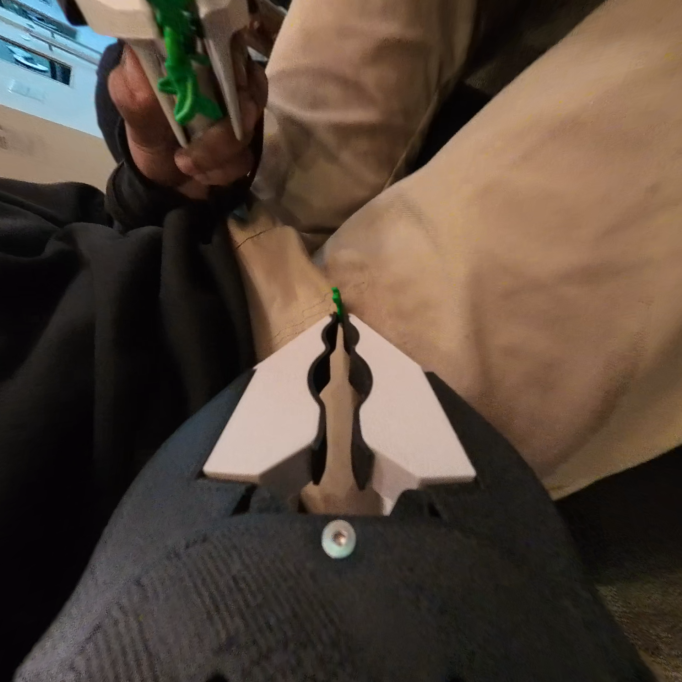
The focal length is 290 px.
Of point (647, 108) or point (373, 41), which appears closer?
point (647, 108)

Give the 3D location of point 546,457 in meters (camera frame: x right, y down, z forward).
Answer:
(0.079, 0.045, 0.110)

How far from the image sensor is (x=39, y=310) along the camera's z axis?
0.667 ft

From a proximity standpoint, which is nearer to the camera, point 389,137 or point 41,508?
point 41,508

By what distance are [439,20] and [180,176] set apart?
22.2 cm

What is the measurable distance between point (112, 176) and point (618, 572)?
47.8cm

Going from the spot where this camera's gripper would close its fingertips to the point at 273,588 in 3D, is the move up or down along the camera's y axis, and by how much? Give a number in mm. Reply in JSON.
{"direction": "down", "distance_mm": 53}

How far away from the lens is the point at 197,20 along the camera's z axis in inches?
3.61

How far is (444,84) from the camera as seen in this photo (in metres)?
0.236

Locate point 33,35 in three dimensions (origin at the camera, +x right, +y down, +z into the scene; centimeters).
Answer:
(-343.1, -341.1, 319.3)

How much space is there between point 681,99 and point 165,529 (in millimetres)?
154

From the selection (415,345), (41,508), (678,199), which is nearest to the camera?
(678,199)

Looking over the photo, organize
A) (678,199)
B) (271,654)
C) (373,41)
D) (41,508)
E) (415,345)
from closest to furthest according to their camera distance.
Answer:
(271,654), (678,199), (415,345), (41,508), (373,41)

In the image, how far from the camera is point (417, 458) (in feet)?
0.221

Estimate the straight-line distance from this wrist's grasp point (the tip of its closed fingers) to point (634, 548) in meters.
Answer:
0.234

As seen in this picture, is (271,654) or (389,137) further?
(389,137)

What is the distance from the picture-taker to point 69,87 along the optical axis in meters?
3.223

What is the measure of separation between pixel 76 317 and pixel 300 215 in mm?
177

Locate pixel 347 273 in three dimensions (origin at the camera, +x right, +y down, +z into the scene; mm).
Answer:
(4, -38, 162)

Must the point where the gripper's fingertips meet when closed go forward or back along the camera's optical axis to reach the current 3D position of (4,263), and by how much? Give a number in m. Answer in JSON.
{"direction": "forward", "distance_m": 0.042}

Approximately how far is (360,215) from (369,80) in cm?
12.8

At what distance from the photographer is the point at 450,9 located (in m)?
0.209

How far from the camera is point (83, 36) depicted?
3589 millimetres

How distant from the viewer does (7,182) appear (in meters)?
0.272

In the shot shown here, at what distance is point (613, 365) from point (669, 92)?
74 mm

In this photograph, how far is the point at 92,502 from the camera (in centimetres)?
15.6

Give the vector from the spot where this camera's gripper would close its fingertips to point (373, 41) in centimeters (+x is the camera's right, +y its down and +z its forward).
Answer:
(2.3, -20.4, 5.6)
